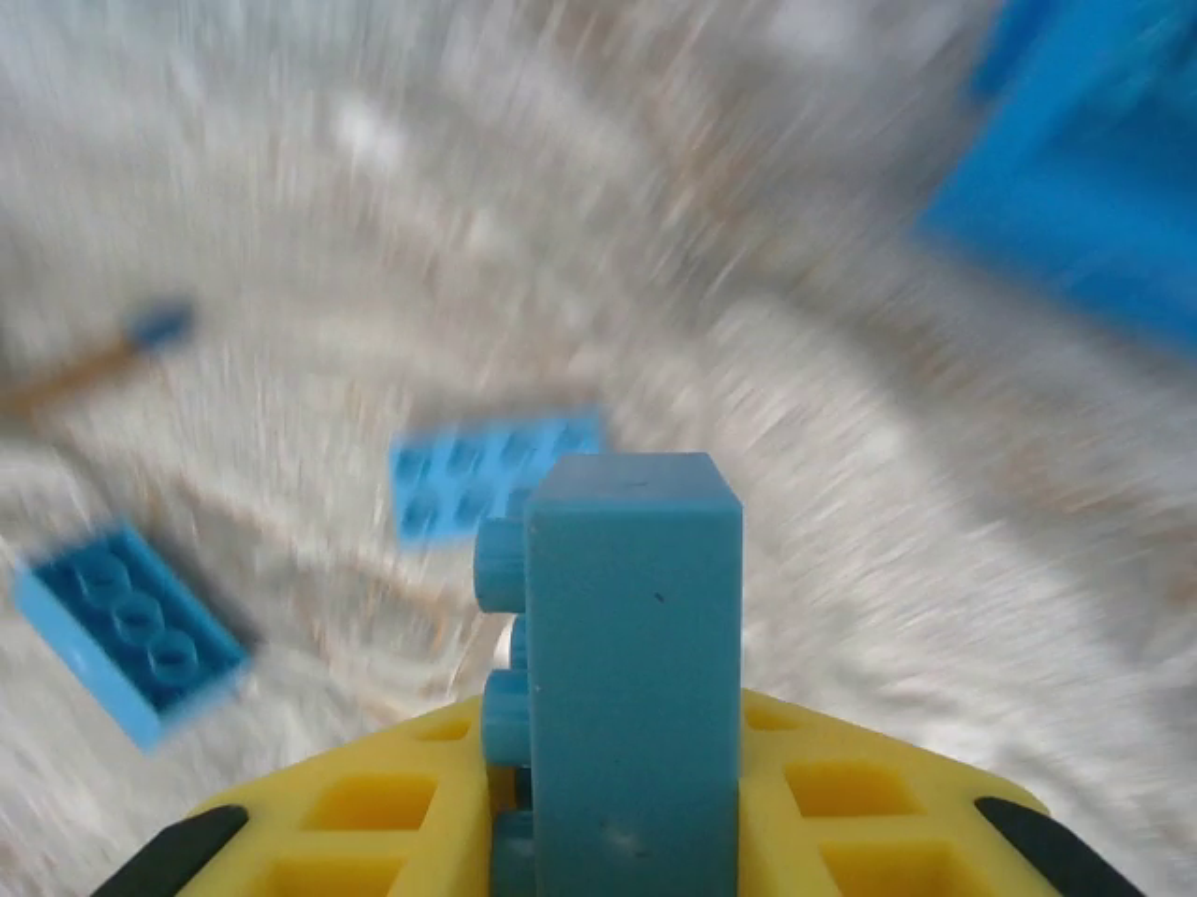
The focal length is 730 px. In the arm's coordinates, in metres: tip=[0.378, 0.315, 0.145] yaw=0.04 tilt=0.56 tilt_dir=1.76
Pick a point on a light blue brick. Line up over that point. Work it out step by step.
Light blue brick: at (631, 638)
Spot straight below the gripper: (609, 725)
Gap right in the image ≈ 0.005 m
Gap up in the image ≈ 0.015 m
Image right, in the arm's axes = (cos(yaw), sin(yaw)) = (cos(0.04), sin(0.04)) = (0.999, 0.040)
Image up, in the arm's axes = (-sin(yaw), cos(yaw)) = (-0.040, 0.999)
Move = gap right × image right + gap up × image up = 0.005 × (0.999, 0.040) + 0.015 × (-0.040, 0.999) = (0.004, 0.015) m
Goal = tip + move = (0.378, 0.315) + (0.004, 0.015) = (0.382, 0.330) m
Distance to move = √(0.004² + 0.015²) = 0.016 m
Lined up before moving (within 0.02 m)? 0.016 < 0.02, so yes
